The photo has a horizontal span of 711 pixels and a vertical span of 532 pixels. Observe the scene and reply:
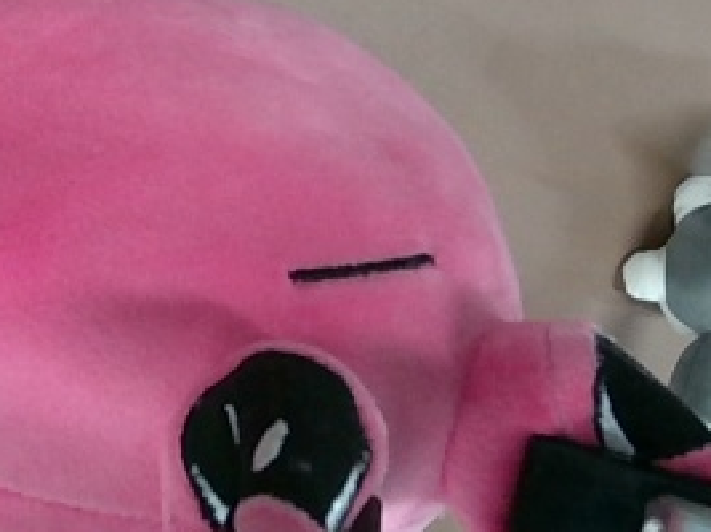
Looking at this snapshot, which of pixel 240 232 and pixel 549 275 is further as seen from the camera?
pixel 549 275

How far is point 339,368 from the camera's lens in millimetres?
158

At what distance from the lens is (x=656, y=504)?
0.195 meters

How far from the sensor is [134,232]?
0.576 feet

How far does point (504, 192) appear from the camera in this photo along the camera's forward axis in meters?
0.702

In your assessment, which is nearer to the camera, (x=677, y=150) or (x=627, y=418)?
(x=627, y=418)

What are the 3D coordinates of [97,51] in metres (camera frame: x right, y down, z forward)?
(-0.047, -0.039, 0.186)

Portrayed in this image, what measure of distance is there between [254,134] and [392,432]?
0.192 ft

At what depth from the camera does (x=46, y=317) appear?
0.562 ft

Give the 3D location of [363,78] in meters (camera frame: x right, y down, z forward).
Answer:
(0.002, -0.038, 0.204)

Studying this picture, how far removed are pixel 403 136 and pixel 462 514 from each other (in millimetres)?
74

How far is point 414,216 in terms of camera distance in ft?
0.622

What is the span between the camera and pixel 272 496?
5.48 inches

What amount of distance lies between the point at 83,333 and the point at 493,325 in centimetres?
7.7

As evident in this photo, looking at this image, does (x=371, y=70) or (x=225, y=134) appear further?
(x=371, y=70)

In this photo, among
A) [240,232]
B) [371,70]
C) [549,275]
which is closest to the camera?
[240,232]

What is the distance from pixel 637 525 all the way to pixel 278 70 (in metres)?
0.109

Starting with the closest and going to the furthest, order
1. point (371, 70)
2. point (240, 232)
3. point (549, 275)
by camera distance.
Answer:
point (240, 232), point (371, 70), point (549, 275)

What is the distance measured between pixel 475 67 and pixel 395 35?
0.067 m

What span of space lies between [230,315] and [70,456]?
0.034m

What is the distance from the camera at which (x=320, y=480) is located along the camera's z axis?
0.142 m

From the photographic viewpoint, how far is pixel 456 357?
19.3 centimetres

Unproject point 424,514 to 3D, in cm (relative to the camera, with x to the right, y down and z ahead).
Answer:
(1.3, 4.6, 19.6)
